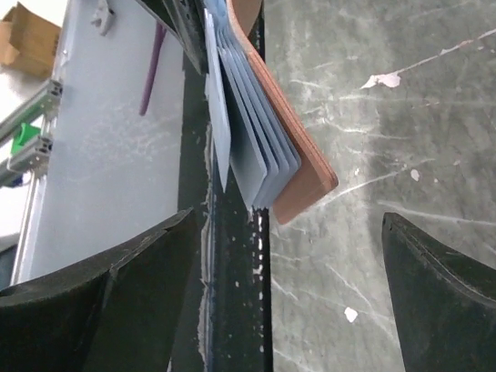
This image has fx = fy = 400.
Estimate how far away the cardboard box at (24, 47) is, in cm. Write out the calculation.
Actual size: about 34.9 cm
Endpoints: (17, 69), (36, 16)
Size in the image = sqrt((36 - 17)^2 + (69 - 16)^2) = 56 px
Depth = focal length * actual size / size in the image = 400 * 34.9 / 56 = 249.3 cm
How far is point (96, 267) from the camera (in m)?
0.09
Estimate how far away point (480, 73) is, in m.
0.26
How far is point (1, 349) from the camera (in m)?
0.05
